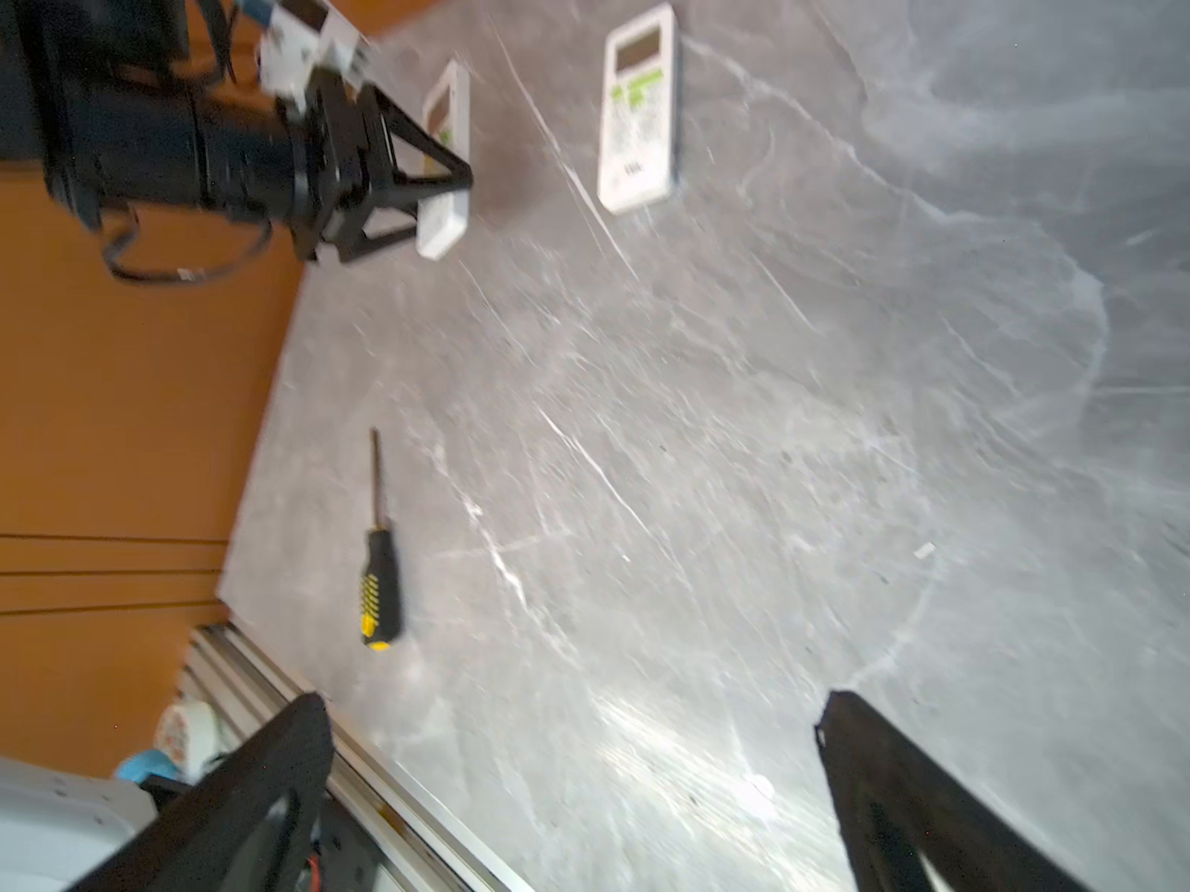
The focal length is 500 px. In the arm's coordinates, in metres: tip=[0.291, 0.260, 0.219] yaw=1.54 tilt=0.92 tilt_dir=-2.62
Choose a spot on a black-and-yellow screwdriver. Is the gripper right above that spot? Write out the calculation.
Black-and-yellow screwdriver: pixel (377, 578)
Going straight down, the gripper lands at: (797, 631)
Error right in the picture ≈ -0.319 m
Error up in the picture ≈ 0.029 m
Picture right, in the arm's axes = (cos(yaw), sin(yaw)) = (cos(1.54), sin(1.54)) = (0.031, 1.000)
Picture up, in the arm's axes = (-sin(yaw), cos(yaw)) = (-1.000, 0.031)
Move = error right × picture right + error up × picture up = -0.319 × (0.031, 1.000) + 0.029 × (-1.000, 0.031) = (-0.039, -0.318) m
New position = tip + move = (0.291, 0.260) + (-0.039, -0.318) = (0.252, -0.058) m
Length of the move = √((-0.039)² + (-0.318)²) = 0.320 m
Lined up (within 0.02 m)? 0.320 ≥ 0.02, so no
